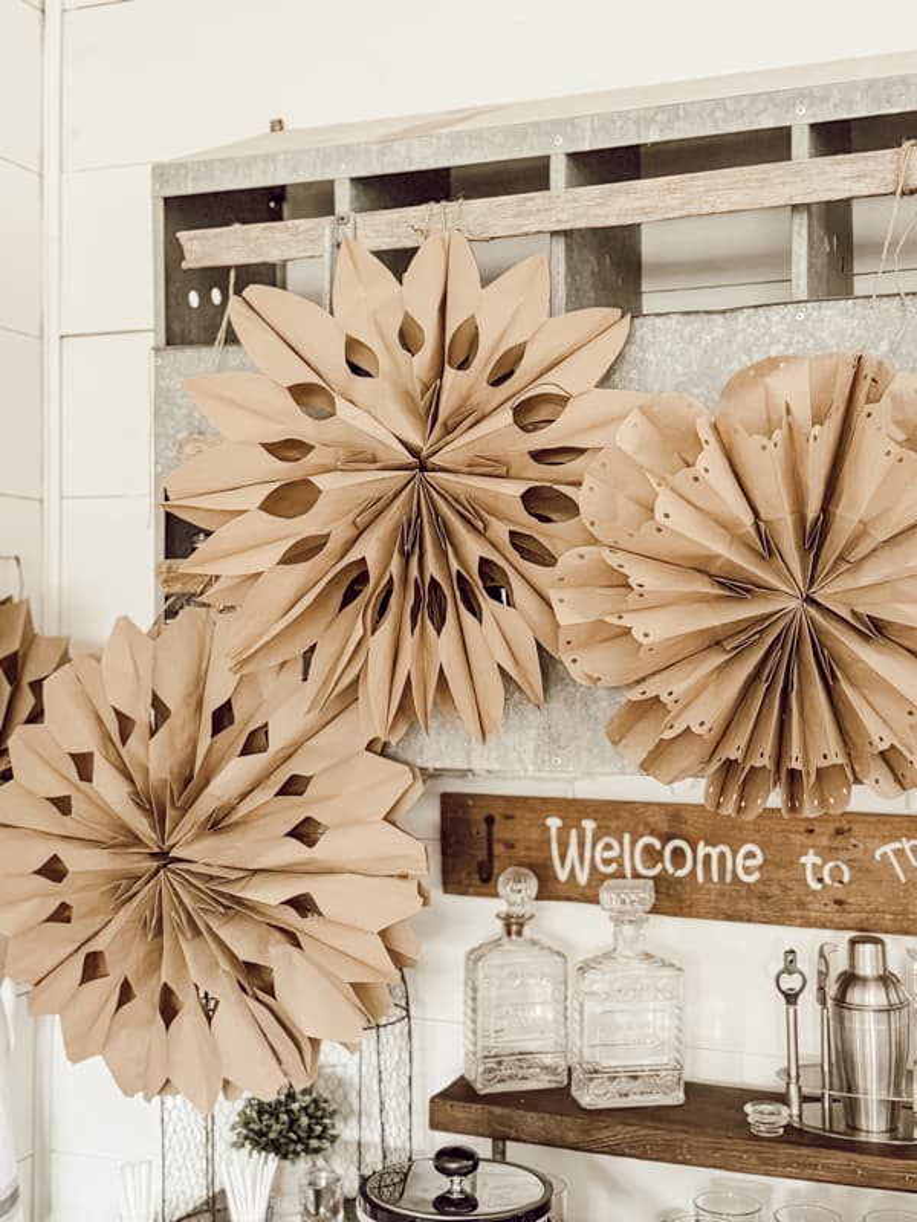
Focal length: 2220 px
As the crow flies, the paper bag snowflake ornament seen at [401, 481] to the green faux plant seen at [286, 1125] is 0.77 meters.
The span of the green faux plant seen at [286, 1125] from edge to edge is 0.11 meters.
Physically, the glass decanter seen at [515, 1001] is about 0.24 meters in length.
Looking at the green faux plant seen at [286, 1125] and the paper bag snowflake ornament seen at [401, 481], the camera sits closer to the paper bag snowflake ornament.
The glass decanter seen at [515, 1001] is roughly 0.11 meters across.
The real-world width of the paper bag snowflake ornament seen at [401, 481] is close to 0.46 meters.
